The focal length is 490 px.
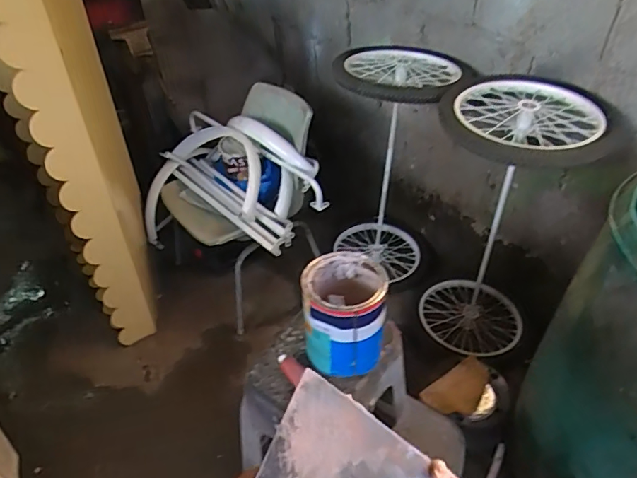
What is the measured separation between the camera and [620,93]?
1266mm

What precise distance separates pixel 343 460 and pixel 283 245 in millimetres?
1266

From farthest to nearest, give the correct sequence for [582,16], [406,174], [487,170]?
[406,174] > [487,170] > [582,16]

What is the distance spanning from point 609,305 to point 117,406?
150.7 centimetres

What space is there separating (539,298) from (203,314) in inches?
52.56

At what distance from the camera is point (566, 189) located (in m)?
1.521

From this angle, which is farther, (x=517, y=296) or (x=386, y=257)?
(x=386, y=257)

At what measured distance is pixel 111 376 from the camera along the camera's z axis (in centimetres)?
171.4

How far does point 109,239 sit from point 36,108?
0.447 metres

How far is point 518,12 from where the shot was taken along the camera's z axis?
1.365 meters

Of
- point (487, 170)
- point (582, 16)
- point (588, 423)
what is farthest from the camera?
point (487, 170)

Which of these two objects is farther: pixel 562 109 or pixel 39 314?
pixel 39 314

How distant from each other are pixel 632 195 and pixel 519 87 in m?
0.534

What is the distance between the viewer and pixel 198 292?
211.5cm

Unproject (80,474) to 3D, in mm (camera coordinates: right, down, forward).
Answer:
(-739, 729, 1512)

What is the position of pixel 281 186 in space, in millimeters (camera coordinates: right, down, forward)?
(-127, -183, 1689)

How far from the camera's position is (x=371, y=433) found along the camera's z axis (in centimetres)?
34.1

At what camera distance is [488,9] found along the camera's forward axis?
1426 millimetres

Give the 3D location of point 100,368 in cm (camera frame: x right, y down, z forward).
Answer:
(-77.9, 46.4, 174.4)

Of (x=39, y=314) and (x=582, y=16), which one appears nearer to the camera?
(x=582, y=16)

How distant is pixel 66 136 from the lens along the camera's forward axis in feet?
4.126

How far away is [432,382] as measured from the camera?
1501mm

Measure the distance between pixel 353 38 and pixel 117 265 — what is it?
1.273 meters
